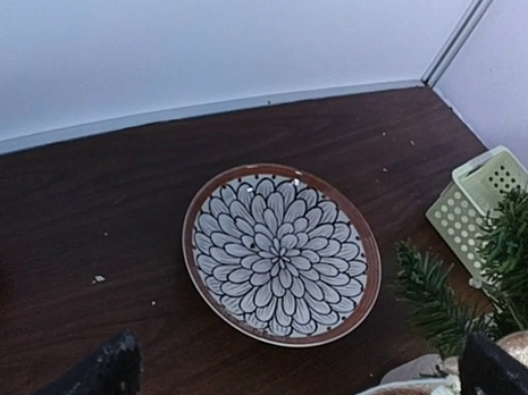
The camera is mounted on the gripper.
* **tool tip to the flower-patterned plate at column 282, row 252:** 29.9 cm.
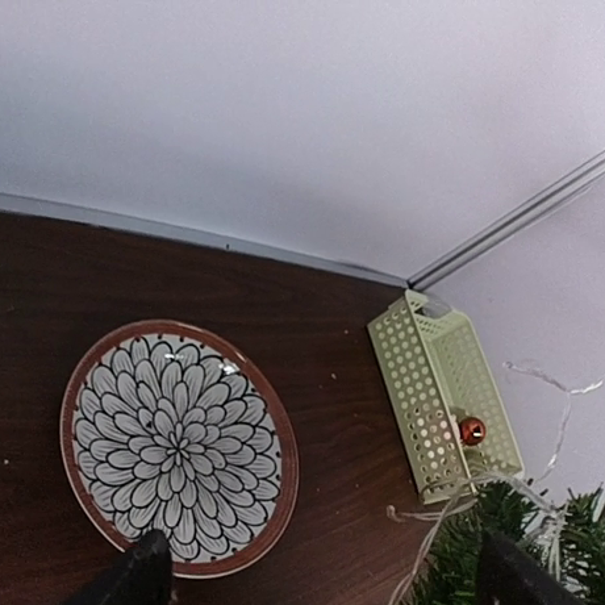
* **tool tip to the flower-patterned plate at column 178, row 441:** 27.2 cm.
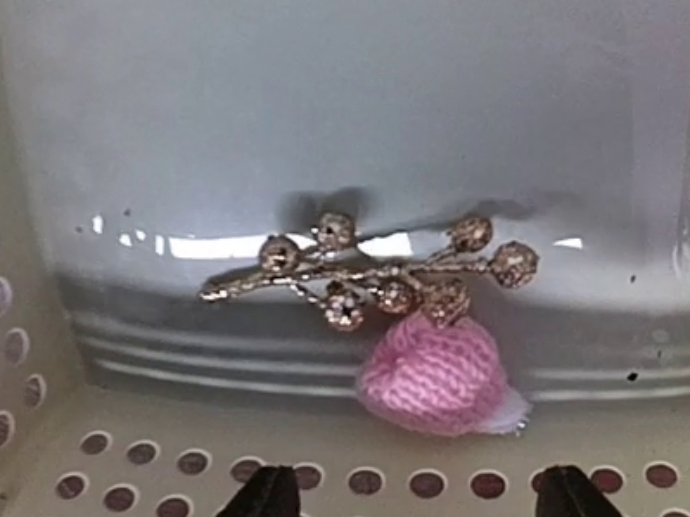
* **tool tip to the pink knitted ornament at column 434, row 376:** 2.9 cm.
